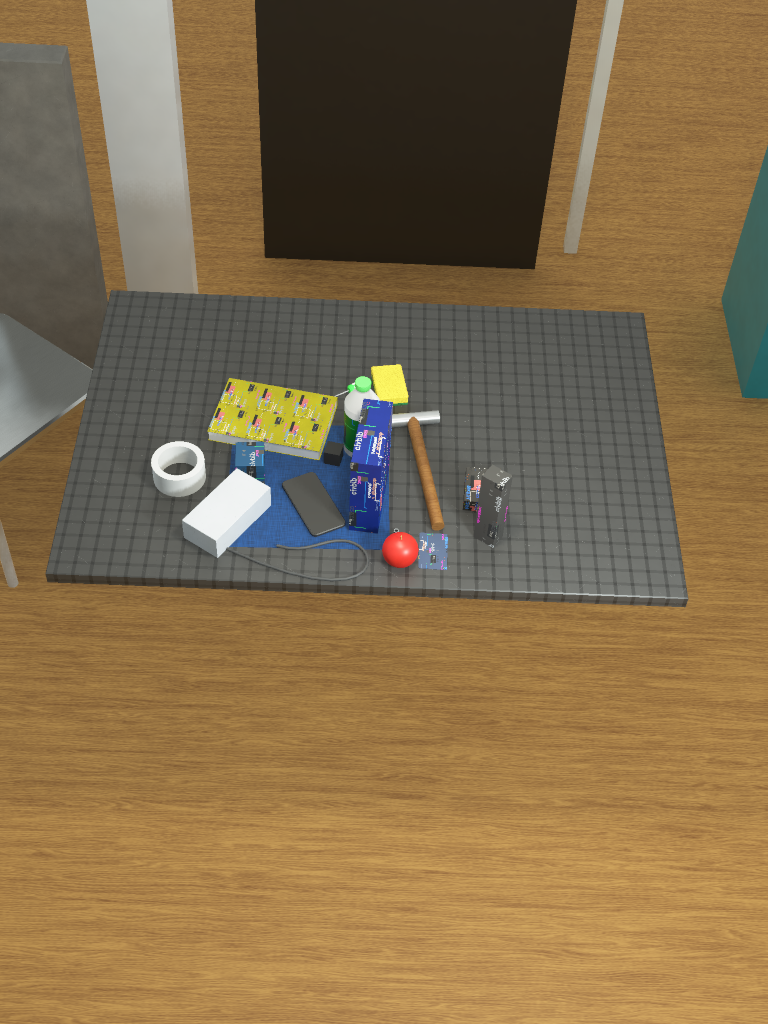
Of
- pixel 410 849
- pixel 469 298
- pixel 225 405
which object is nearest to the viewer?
pixel 225 405

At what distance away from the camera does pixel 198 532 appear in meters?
2.470

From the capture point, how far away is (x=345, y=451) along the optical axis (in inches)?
105.26

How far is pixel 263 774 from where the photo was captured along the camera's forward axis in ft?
10.503

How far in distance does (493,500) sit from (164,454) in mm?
654

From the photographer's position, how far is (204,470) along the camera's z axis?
259.4 centimetres

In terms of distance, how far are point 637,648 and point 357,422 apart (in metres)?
1.257

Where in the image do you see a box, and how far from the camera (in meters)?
(492, 505), 2.449 meters

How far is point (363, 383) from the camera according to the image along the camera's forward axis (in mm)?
2546

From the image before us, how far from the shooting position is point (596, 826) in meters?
3.146

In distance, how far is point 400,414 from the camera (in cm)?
271.2

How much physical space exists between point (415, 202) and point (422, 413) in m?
1.717

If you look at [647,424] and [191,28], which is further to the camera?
[191,28]

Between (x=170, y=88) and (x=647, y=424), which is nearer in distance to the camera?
(x=647, y=424)

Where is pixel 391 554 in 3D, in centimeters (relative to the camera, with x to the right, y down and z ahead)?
(1.4, 7.8, 245.3)

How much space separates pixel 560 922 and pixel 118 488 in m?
1.384

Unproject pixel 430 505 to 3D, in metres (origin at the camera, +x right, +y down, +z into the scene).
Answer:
(0.089, -0.012, 2.562)

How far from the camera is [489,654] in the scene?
3448 millimetres
